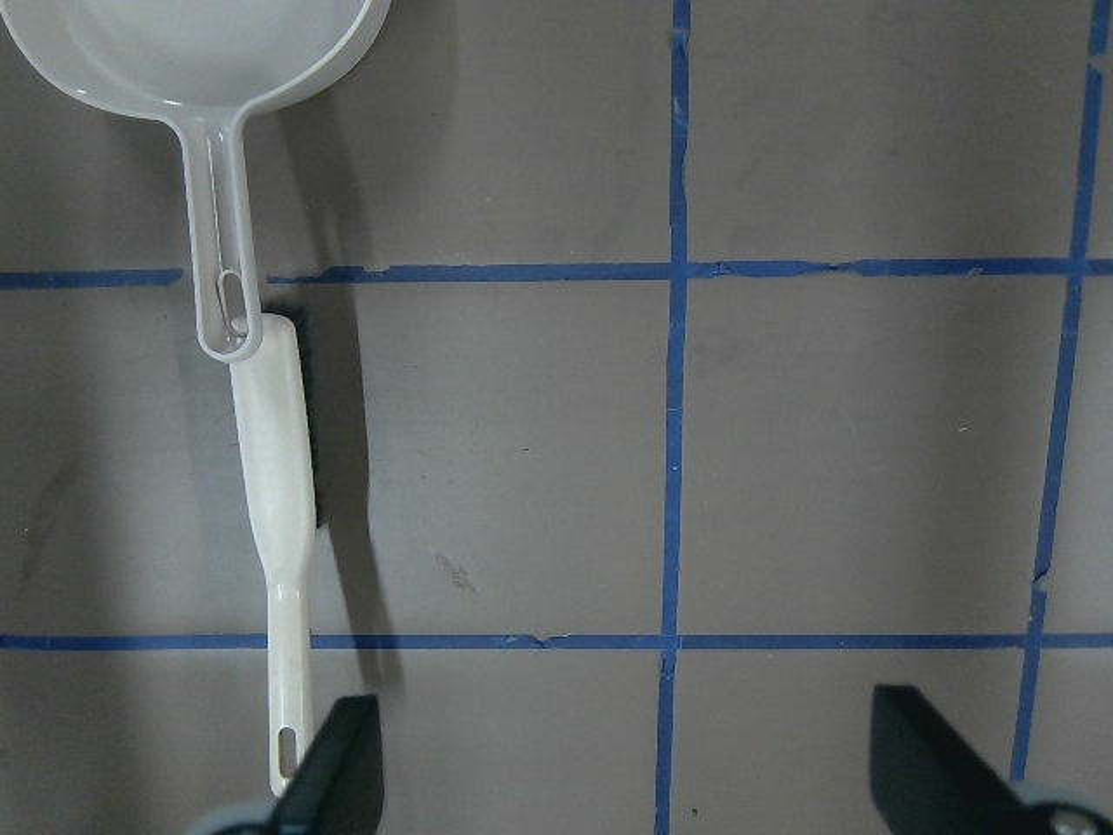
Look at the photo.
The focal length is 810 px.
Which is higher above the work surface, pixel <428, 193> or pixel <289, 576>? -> Of pixel <428, 193> and pixel <289, 576>, pixel <289, 576> is higher.
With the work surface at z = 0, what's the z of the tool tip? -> The fingertips are 0.351 m off the work surface.
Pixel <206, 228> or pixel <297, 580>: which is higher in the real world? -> Of pixel <206, 228> and pixel <297, 580>, pixel <206, 228> is higher.
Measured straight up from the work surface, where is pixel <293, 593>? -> Relative to the work surface, the height of pixel <293, 593> is 0.056 m.
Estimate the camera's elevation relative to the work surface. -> The lens's height over the work surface is 0.498 m.
